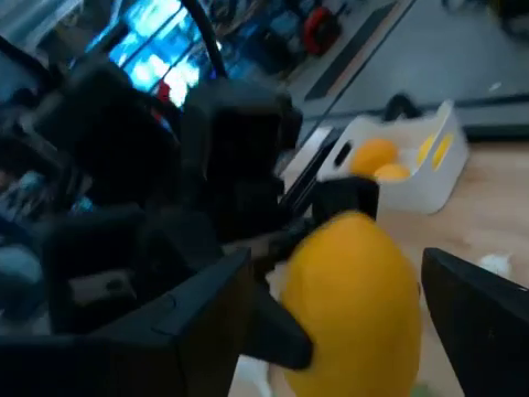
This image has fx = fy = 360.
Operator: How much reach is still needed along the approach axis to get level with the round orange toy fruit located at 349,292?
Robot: 0.007m
